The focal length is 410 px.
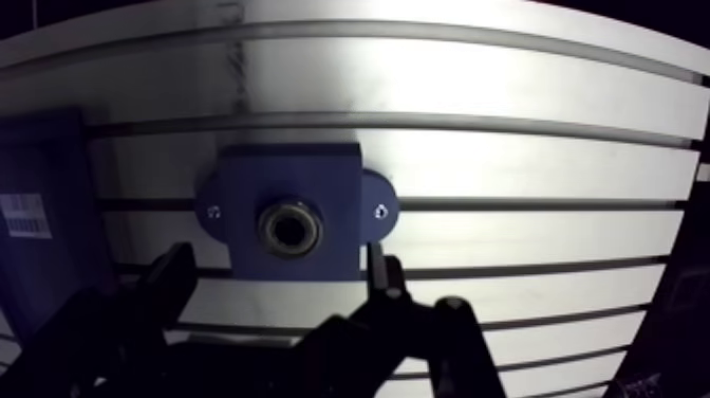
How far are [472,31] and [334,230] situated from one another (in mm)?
134

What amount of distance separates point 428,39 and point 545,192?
12.0cm

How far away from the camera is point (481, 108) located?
0.21m

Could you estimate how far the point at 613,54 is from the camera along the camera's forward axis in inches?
8.00

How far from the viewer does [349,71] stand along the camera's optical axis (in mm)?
205

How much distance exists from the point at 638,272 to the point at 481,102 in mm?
205

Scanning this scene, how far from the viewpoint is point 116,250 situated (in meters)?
0.25

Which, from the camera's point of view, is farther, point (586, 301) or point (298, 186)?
point (586, 301)

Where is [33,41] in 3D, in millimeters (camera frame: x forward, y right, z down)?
(184, -204, -108)

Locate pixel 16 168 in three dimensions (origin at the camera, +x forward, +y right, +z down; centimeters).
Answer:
(21.2, -23.6, -2.9)

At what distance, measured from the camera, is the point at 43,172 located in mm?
215

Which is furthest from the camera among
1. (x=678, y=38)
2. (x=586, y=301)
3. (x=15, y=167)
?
(x=586, y=301)

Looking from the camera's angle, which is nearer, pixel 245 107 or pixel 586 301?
pixel 245 107

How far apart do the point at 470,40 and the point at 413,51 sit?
34 mm

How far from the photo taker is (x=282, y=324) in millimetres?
275

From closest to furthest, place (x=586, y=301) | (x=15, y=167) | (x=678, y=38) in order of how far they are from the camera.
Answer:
(x=678, y=38), (x=15, y=167), (x=586, y=301)

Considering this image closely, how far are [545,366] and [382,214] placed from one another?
0.715 ft

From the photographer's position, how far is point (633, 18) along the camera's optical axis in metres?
0.19

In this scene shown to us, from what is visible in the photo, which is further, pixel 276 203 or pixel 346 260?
pixel 346 260

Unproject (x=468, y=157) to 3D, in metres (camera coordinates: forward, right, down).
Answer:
(0.226, 0.068, -0.030)

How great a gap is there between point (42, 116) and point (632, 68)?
0.39 metres

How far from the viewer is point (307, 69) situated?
8.01 inches

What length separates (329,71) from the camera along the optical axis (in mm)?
204
